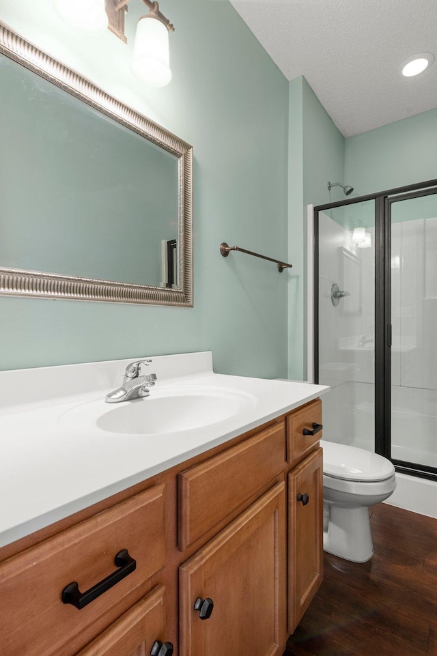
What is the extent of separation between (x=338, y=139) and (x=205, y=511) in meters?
3.05

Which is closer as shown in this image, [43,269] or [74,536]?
[74,536]

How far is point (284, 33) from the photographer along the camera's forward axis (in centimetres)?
183

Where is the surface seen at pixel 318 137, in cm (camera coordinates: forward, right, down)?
(241, 71, -135)

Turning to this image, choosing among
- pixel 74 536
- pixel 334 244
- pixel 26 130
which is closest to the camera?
pixel 74 536

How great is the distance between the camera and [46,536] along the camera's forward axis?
405 millimetres

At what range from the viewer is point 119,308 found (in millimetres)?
1121

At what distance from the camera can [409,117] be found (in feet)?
8.61

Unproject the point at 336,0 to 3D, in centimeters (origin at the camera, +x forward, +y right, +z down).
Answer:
(165, 57, -159)

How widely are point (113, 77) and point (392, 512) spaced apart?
7.82 feet

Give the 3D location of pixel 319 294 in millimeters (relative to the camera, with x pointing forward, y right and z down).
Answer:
(2262, 667, -222)

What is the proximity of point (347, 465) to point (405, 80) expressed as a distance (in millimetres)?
2423

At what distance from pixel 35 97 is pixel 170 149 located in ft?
1.63

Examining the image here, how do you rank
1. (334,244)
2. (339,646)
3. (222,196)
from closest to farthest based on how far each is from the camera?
(339,646), (222,196), (334,244)

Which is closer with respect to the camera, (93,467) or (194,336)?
(93,467)

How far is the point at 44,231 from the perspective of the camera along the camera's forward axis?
3.00 feet

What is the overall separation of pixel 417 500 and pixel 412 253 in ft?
4.72

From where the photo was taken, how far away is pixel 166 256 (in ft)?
4.20

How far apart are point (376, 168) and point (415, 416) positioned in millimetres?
1981

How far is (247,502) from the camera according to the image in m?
0.78

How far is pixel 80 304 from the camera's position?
1.01 m

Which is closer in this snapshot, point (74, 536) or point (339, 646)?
point (74, 536)

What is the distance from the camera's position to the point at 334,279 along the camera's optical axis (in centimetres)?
230
